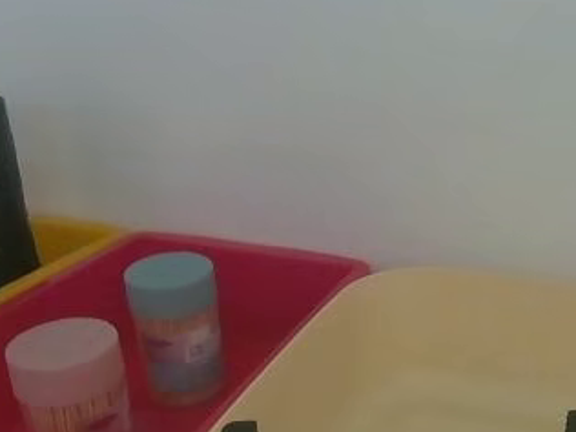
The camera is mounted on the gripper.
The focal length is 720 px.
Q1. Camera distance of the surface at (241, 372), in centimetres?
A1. 44.9

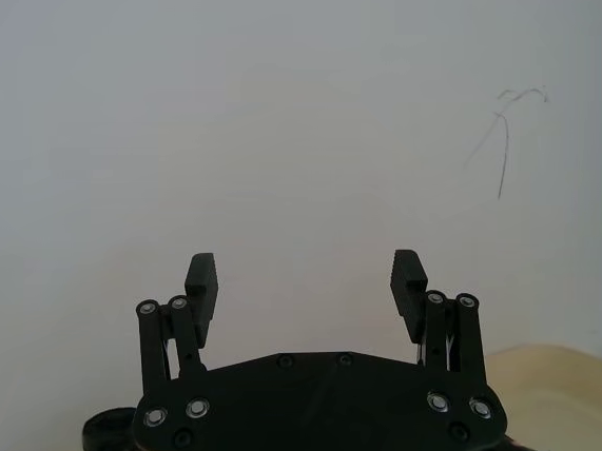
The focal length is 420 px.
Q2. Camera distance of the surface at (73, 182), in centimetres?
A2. 30.6

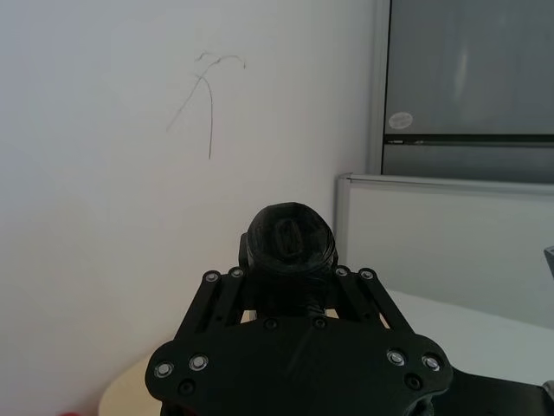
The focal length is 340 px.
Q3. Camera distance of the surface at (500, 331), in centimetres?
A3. 61.4

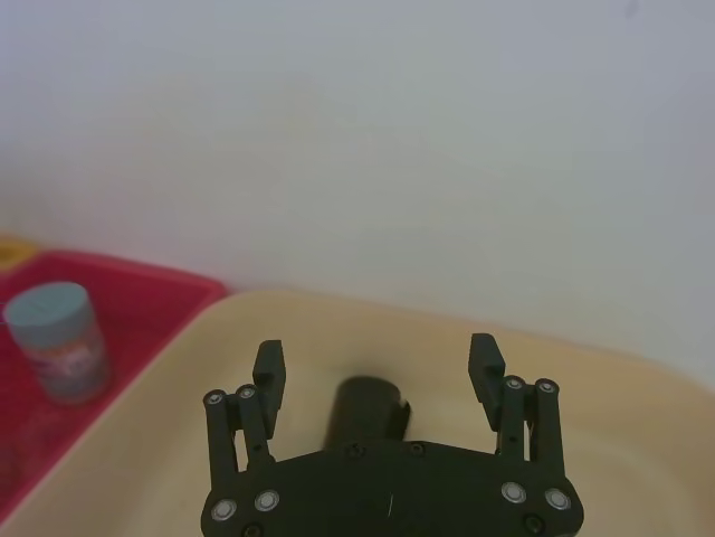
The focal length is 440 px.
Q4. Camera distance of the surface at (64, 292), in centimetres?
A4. 30.7

